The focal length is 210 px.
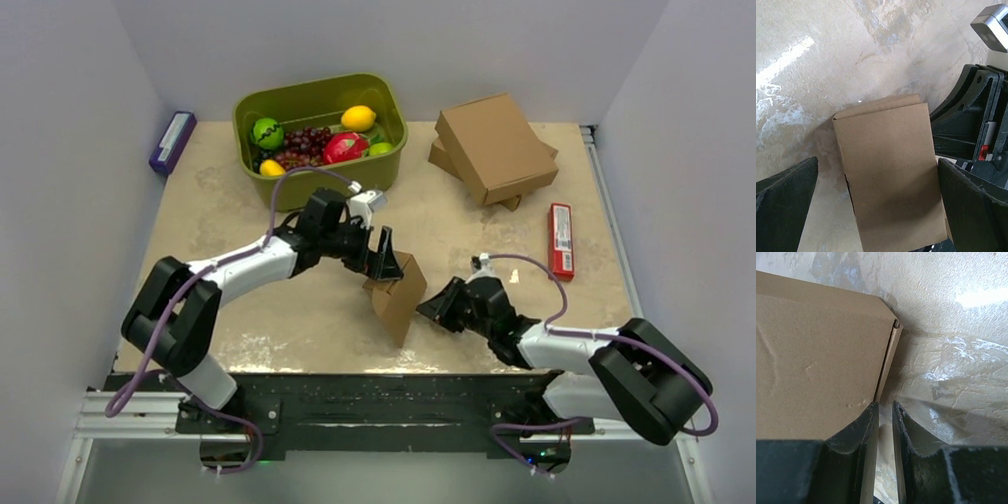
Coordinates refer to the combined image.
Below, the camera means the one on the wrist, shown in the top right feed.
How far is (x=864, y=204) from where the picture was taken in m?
0.133

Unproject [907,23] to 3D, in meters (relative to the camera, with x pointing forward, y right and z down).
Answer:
(0.292, 0.037, -0.147)

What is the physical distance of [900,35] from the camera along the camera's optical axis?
0.935 feet

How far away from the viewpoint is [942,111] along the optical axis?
0.242m

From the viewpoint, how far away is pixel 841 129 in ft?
0.409

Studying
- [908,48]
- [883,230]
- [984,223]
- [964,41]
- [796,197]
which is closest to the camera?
[984,223]

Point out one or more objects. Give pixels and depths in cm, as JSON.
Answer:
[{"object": "box", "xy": [885, 157], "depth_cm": 13.0}]

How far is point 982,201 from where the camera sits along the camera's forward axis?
77mm

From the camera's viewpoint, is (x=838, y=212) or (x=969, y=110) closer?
(x=969, y=110)

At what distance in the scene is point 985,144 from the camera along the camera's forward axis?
8.60 inches

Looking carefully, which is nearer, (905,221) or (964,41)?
(905,221)

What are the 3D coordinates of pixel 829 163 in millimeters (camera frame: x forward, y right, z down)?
(228, -58, 42)

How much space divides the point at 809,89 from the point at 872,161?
127mm

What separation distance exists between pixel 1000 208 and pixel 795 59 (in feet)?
0.698

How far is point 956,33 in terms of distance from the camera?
1.170 ft

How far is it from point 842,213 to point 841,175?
0.145ft

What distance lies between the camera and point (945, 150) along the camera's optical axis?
23.3 cm

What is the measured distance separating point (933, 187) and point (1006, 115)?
121mm
